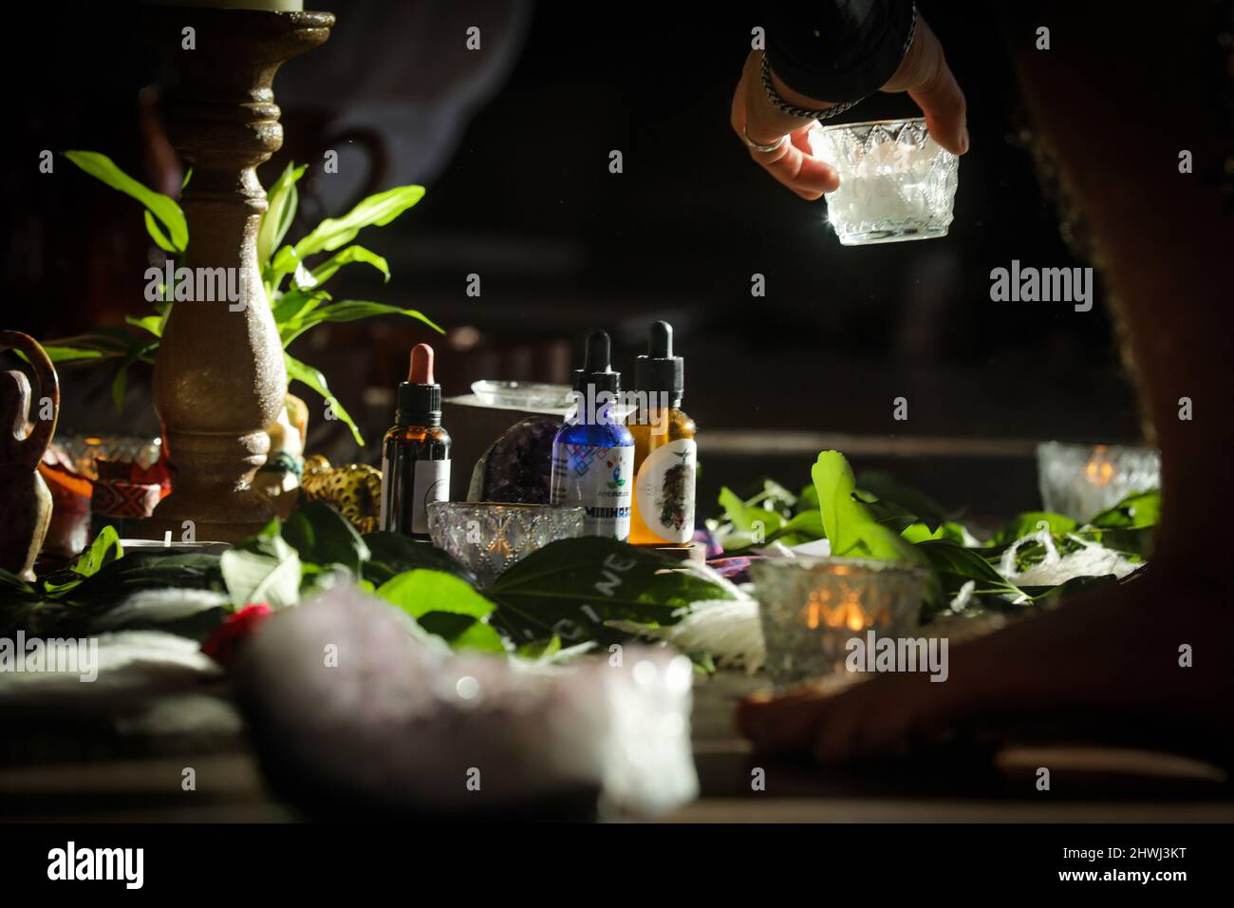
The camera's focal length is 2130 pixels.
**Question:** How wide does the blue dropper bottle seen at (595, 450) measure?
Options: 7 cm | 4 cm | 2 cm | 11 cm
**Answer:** 4 cm

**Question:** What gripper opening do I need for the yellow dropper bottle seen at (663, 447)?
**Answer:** 3 cm

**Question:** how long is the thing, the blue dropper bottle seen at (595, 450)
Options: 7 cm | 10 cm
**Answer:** 10 cm

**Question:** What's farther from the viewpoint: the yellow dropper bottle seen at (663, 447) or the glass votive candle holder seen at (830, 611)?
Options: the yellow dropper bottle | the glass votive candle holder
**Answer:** the yellow dropper bottle

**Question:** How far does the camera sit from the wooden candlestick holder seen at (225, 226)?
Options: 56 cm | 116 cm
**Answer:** 116 cm

